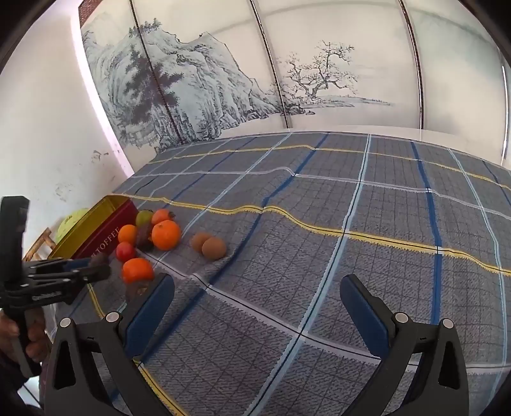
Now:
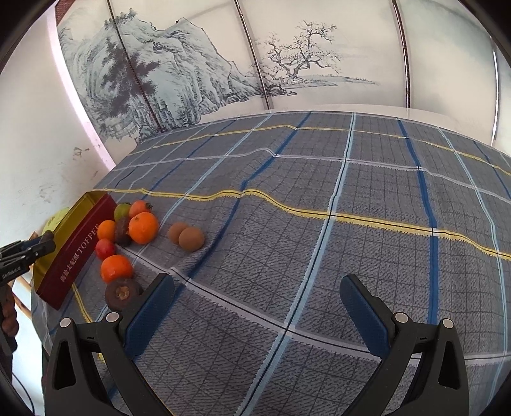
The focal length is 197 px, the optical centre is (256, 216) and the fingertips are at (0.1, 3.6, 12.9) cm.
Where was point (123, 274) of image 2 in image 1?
[145, 277]
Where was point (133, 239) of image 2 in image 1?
[156, 245]
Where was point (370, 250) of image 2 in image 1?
[379, 265]
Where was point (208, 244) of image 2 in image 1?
[229, 254]
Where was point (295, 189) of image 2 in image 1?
[312, 208]
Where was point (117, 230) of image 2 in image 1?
[139, 235]
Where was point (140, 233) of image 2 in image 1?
[162, 240]
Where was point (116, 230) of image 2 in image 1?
[137, 235]
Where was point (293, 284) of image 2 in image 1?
[308, 294]
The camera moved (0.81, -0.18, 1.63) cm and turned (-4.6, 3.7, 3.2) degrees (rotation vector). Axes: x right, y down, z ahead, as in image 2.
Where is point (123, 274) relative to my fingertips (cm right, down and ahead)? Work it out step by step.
Same point in image 1: (145, 277)
Lens distortion: too large to triangulate
Depth ≈ 16.3 cm
Right of the camera ≈ -13.6 cm
Down from the camera ≈ 5.9 cm
From the fingertips = (right, down, depth) − fingertips = (-13.6, 5.9, 16.3) − (0.1, 3.6, 12.9) = (-13.7, 2.3, 3.4) cm
Between the fingers? no
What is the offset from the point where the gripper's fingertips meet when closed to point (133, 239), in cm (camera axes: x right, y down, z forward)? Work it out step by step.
Same point in image 1: (156, 245)
Lens distortion: too large to triangulate
Depth ≈ 20.6 cm
Right of the camera ≈ -14.9 cm
Down from the camera ≈ 2.8 cm
From the fingertips = (right, down, depth) − fingertips = (-14.9, 2.8, 20.6) − (0.1, 3.6, 12.9) = (-15.0, -0.8, 7.7) cm
Between the fingers? no
